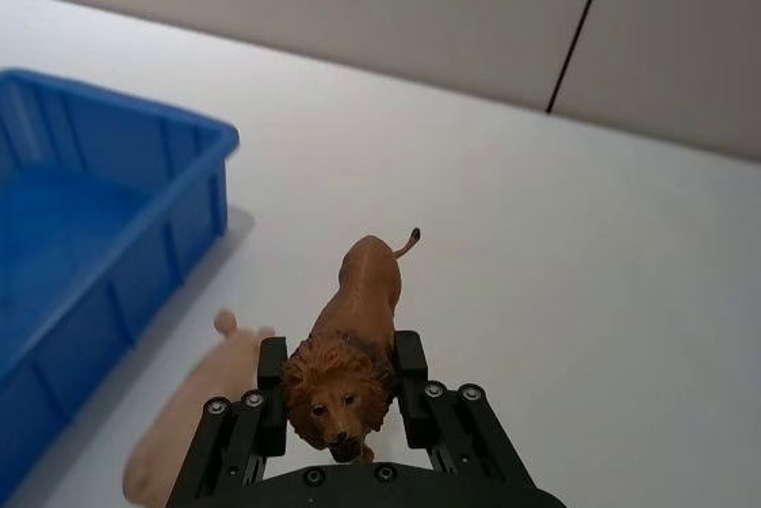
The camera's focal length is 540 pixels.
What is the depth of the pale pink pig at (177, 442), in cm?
21.4
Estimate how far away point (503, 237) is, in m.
0.364
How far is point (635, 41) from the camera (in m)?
0.436
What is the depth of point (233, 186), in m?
0.388
